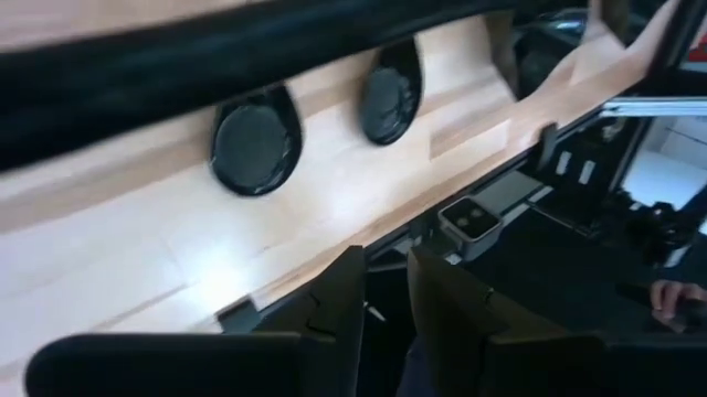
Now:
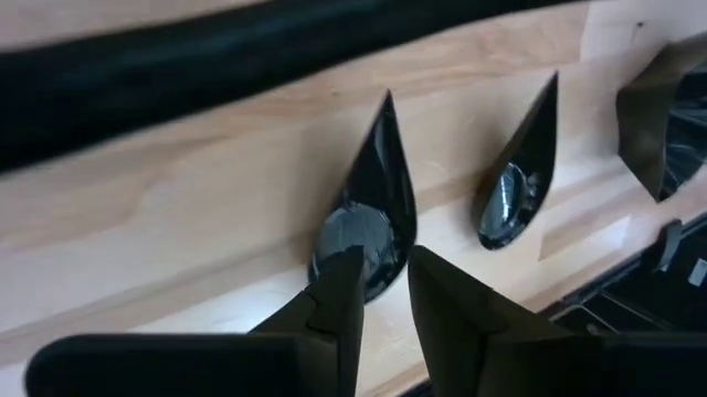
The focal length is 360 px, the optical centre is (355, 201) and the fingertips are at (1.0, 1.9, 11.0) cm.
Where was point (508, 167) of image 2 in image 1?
[379, 73]
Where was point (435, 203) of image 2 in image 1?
[320, 107]
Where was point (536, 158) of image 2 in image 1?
[403, 65]
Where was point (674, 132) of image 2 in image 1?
[536, 42]
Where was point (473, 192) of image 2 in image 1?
[355, 96]
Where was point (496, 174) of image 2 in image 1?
[371, 80]
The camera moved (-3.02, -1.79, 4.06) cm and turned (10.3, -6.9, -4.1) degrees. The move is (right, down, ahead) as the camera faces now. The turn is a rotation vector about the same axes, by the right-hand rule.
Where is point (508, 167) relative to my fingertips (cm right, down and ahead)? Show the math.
Match in image 1: (379, 73)
Lens distortion: small
With the camera's turn undone = (379, 73) rotated by (-10.3, 6.9, 4.1) degrees = (428, 144)
Disparity in x = 428 - 508 = -80 px
Pixels from centre = 428 - 355 = 73 px
Depth = (focal length × move right - pixels from centre × move ahead) / disparity = (360 × (-3.02) - 73 × 4.06) / (-80) = (-1087.2 - 296.38) / (-80) = -1383.58 / (-80) = 17.3 cm
Right of the camera = (x - centre x) × depth / focal length = (508 - 355) × 17.3 / 360 = 7.4 cm
Down from the camera = (y - centre y) × depth / focal length = (167 - 201) × 17.3 / 360 = -1.6 cm
Offset = (right, down, depth) - fingertips = (7.4, -1.6, 17.3) - (1.0, 1.9, 11.0) = (6.4, -3.5, 6.3) cm
Between the fingers? no
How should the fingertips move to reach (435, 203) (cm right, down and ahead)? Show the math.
Match in image 1: (320, 107)
Lens distortion: small
With the camera's turn undone = (320, 107) rotated by (-10.3, 6.9, 4.1) degrees = (368, 173)
Disparity in x = 368 - 435 = -67 px
Pixels from centre = 368 - 355 = 13 px
Depth = (focal length × move right - pixels from centre × move ahead) / disparity = (360 × (-3.02) - 13 × 4.06) / (-67) = (-1087.2 - 52.78) / (-67) = -1139.98 / (-67) = 17.0 cm
Right of the camera = (x - centre x) × depth / focal length = (435 - 355) × 17.0 / 360 = 3.8 cm
Down from the camera = (y - centre y) × depth / focal length = (203 - 201) × 17.0 / 360 = 0.1 cm
Offset = (right, down, depth) - fingertips = (3.8, 0.1, 17.0) - (1.0, 1.9, 11.0) = (2.8, -1.8, 6.0) cm
Between the fingers? no
